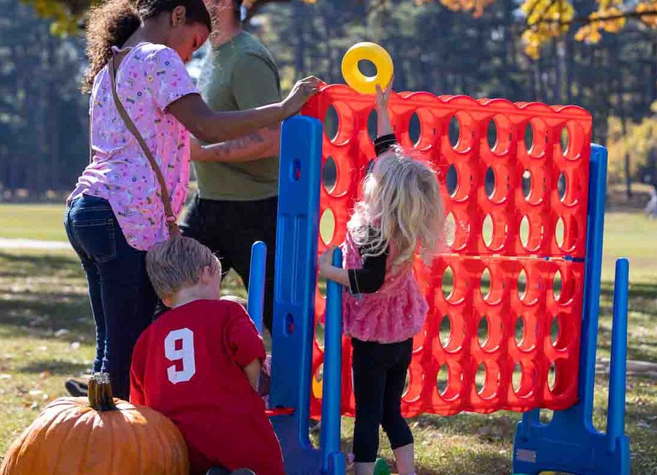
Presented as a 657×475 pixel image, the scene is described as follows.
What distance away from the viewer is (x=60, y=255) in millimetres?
45598

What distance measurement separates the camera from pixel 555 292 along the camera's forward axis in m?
29.7

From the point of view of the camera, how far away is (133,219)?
29.5ft

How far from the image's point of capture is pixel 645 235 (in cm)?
7169

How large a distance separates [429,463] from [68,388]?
6.31ft

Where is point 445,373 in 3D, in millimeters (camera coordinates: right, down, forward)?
(829, 961, 16696)

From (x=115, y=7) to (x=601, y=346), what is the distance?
11.2 metres

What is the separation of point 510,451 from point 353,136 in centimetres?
313

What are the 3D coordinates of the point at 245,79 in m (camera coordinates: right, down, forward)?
(-0.38, -0.73, 10.90)

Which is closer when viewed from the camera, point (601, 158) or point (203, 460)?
point (203, 460)

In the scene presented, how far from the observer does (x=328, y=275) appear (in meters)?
8.86

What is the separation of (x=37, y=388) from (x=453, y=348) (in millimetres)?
5712

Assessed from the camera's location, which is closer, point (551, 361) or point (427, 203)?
point (427, 203)

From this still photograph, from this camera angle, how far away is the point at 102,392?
8.28m

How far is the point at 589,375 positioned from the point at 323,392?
1986 mm

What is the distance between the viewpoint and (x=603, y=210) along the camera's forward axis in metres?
10.3

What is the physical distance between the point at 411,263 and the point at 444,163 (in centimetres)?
94

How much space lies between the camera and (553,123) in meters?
10.4

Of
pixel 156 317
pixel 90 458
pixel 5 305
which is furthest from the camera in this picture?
pixel 5 305

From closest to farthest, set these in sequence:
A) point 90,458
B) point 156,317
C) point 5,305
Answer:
point 90,458 → point 156,317 → point 5,305

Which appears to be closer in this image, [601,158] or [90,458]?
[90,458]

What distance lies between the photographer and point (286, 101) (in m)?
8.94

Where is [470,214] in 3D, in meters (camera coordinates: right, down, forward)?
(0.59, -0.10, 9.92)
